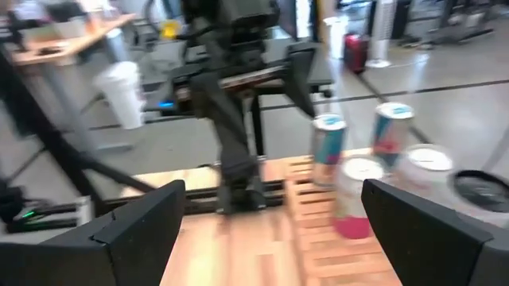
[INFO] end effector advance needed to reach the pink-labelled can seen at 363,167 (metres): 0.21
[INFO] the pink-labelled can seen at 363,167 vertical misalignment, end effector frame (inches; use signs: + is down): 4
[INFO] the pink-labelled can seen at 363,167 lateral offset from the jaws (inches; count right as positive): 5
